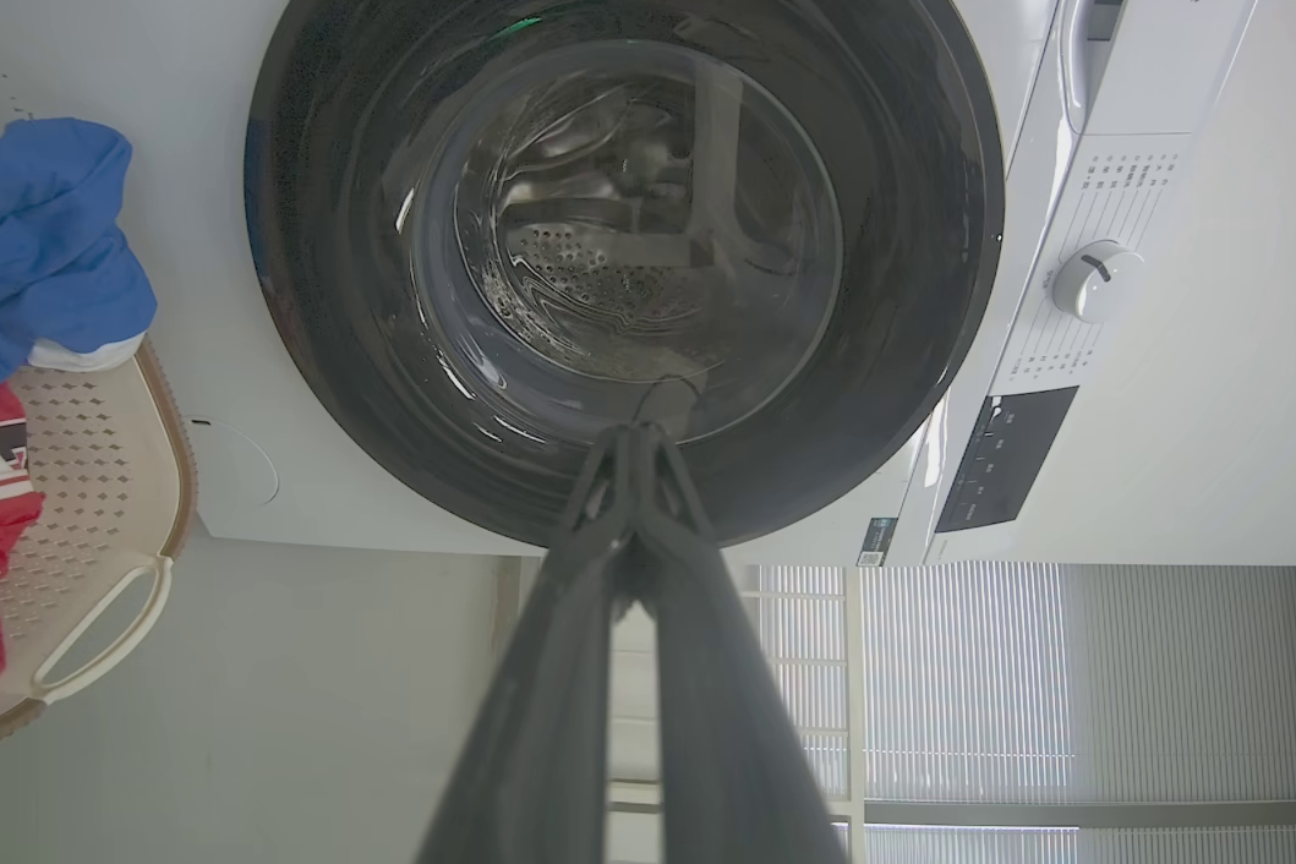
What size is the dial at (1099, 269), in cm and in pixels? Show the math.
True span ≈ 6.0 cm
Edge pixels: (1074, 317), (1114, 242)
Apparent span = √((1114 − 1074)² + (317 − 242)²) = 85 px
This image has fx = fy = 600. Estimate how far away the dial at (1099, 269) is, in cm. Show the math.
Depth = focal length × true span ÷ apparent span = 600 × 6.0 ÷ 85 = 42.4 cm
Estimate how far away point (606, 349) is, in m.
0.524
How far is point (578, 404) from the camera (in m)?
0.548
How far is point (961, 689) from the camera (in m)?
1.709
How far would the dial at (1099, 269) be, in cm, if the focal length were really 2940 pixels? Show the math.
Depth = focal length × true span ÷ apparent span = 2940 × 6.0 ÷ 85 = 207.5 cm
